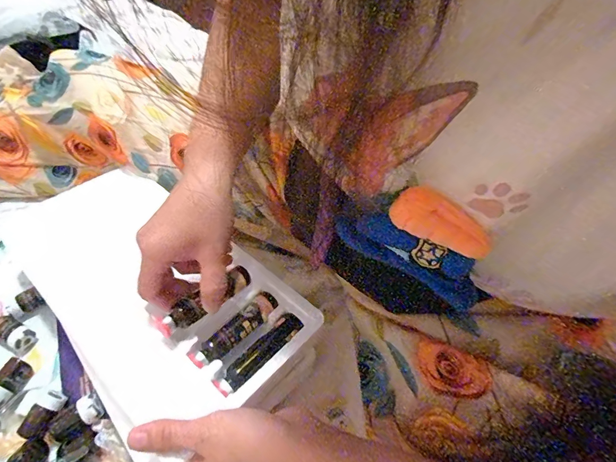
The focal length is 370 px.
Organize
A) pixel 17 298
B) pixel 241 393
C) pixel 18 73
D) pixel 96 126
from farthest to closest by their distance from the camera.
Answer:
pixel 18 73
pixel 96 126
pixel 17 298
pixel 241 393

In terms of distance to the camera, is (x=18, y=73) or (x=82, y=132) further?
(x=18, y=73)

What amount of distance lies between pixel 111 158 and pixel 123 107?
0.203 feet

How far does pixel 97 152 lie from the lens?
420 millimetres

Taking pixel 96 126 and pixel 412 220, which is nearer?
pixel 412 220

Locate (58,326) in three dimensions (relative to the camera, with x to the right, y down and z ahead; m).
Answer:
(-0.254, 0.097, 0.354)

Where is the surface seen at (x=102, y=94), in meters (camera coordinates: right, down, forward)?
(-0.232, -0.153, 0.398)

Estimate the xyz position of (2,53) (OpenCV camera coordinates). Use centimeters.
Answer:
(-48.9, -28.2, 55.0)

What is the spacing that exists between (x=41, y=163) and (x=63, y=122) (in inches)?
2.70

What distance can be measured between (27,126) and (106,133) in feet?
0.33

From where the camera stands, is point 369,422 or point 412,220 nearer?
point 412,220

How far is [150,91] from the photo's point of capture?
0.41 meters

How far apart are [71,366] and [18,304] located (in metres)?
0.10

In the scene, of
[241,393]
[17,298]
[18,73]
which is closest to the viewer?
[241,393]

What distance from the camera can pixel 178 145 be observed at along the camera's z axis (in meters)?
0.40

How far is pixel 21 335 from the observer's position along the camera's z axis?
0.33 meters

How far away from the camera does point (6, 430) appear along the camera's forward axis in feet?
0.98

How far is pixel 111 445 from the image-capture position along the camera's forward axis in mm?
295

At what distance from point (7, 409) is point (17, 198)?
0.27 meters

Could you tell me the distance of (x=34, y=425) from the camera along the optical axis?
288 millimetres

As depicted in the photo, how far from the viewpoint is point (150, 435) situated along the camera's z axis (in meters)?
0.23

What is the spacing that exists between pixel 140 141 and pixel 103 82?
3.16 inches

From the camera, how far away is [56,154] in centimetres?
43.0
